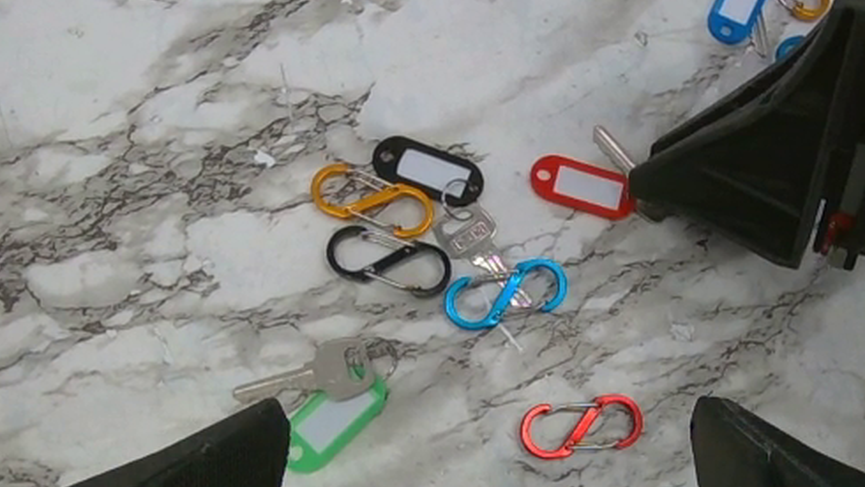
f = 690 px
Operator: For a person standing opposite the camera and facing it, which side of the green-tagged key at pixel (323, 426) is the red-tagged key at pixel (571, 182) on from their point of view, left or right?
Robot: Left
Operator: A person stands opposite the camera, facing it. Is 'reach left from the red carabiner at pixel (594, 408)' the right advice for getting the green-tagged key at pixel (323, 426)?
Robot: No
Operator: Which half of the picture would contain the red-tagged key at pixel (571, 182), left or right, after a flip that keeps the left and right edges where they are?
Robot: Right
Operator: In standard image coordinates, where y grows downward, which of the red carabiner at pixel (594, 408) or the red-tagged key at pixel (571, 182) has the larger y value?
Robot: The red carabiner
